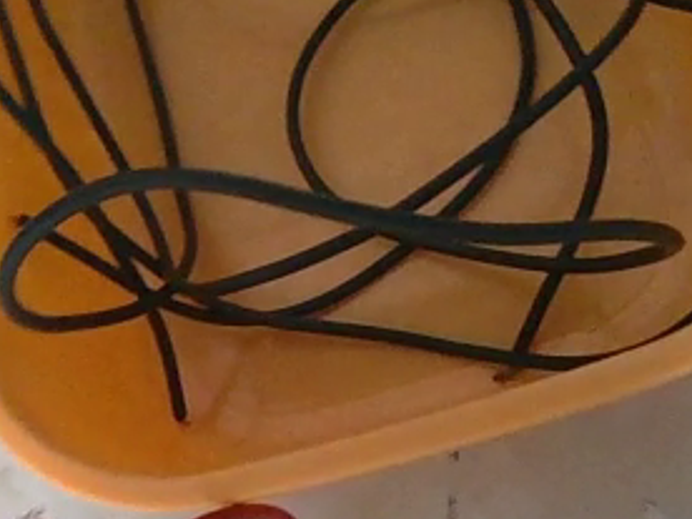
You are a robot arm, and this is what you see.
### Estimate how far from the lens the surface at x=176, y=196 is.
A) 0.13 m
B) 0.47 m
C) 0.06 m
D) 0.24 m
D

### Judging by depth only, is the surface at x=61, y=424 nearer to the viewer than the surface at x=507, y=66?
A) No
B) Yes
B

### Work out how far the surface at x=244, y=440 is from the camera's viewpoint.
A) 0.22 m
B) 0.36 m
A

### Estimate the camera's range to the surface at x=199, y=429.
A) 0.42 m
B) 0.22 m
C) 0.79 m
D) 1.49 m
B

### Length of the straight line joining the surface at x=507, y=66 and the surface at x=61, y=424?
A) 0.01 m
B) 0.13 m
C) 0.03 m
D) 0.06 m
B

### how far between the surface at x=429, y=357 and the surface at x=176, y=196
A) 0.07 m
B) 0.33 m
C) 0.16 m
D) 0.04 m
A

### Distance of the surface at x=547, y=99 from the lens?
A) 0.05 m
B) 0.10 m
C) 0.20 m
C

